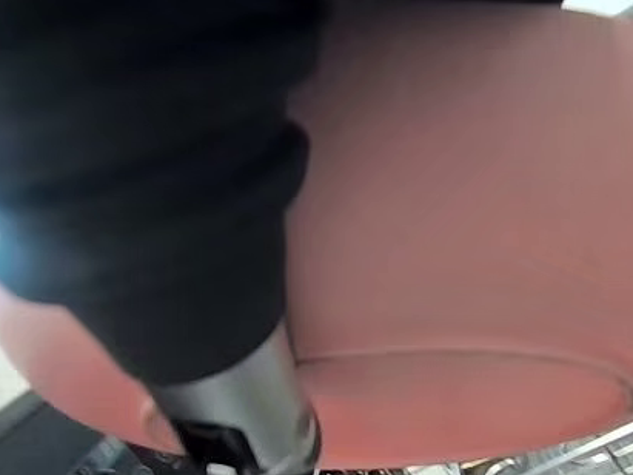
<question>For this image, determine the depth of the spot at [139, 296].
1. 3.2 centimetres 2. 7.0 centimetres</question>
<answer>2</answer>
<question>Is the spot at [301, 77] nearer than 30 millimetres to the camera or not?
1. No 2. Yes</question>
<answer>1</answer>
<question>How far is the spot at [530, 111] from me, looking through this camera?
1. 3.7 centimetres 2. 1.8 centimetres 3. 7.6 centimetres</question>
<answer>3</answer>
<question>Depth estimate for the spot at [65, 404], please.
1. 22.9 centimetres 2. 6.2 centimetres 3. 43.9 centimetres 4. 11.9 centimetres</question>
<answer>4</answer>
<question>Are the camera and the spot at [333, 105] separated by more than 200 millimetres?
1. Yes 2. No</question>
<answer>2</answer>
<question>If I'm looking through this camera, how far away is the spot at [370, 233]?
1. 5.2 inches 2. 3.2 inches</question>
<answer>2</answer>
